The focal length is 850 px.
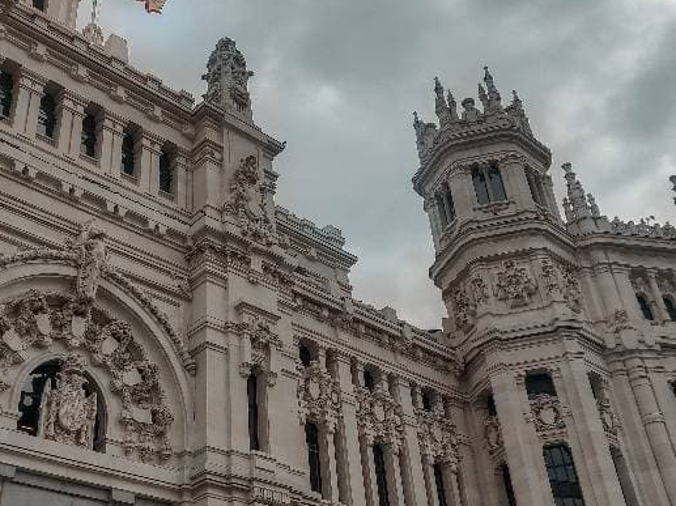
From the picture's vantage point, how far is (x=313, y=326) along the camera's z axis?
3583 cm

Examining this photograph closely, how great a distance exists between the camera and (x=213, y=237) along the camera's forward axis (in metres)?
29.9

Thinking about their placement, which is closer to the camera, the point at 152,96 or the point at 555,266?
the point at 152,96

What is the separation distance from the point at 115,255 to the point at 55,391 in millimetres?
5299

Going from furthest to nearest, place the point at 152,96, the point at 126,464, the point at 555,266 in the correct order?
1. the point at 555,266
2. the point at 152,96
3. the point at 126,464

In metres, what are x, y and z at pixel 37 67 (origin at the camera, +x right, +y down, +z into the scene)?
(-10.64, -6.57, 29.34)

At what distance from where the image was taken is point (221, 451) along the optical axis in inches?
1022

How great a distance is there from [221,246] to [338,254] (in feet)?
71.6

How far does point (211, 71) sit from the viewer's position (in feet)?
121

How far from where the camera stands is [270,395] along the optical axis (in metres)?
28.7

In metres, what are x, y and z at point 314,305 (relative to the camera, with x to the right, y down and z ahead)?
(-1.01, 2.20, 36.11)

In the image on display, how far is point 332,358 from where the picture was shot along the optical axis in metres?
36.0

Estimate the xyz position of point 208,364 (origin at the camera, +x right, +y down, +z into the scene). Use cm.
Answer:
(-418, 358, 2740)

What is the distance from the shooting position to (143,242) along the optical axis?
28726mm

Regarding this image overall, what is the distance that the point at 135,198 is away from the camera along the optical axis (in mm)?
29500

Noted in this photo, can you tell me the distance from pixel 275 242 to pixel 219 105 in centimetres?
639

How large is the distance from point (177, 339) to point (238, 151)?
30.1ft

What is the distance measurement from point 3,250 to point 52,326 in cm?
267

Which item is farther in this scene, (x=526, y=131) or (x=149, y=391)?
(x=526, y=131)

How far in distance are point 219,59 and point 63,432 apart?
19.3m

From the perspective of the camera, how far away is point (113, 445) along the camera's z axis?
2470 cm

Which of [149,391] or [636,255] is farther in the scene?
[636,255]

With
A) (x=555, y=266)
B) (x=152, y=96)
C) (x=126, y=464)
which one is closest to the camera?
(x=126, y=464)
